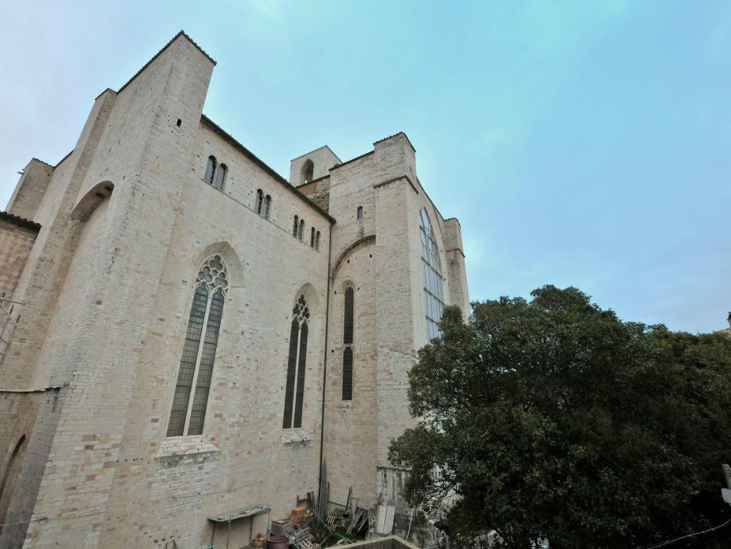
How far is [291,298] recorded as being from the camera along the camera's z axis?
1285 centimetres

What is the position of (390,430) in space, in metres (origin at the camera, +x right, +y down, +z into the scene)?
(0.80, 5.06, 11.19)

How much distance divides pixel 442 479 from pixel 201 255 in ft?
28.2

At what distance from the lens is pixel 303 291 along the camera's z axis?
14.1 m

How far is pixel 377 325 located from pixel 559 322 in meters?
6.80

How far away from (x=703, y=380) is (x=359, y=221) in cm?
1239

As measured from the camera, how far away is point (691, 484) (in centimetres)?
642

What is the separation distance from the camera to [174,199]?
8989 millimetres

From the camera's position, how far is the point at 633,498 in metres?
5.70

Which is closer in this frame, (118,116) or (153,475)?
(153,475)

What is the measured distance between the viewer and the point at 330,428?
1284 cm

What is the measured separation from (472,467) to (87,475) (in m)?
7.25

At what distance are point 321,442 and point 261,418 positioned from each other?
10.4 feet

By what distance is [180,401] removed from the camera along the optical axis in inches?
351

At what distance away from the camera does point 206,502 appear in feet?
28.3

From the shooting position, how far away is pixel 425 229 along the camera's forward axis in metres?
17.3

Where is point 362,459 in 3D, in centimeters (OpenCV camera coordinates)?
(-11, 642, 1191)

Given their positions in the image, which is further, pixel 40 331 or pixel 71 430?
pixel 40 331

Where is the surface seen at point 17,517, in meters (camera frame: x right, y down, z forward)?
(-6.32, 4.39, 6.02)

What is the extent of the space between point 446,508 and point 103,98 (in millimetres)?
17336

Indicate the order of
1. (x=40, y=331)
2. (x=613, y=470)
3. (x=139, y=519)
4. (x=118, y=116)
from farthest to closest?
(x=118, y=116)
(x=40, y=331)
(x=139, y=519)
(x=613, y=470)

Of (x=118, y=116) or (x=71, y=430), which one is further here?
(x=118, y=116)

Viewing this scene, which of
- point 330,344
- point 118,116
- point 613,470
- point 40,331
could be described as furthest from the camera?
point 330,344
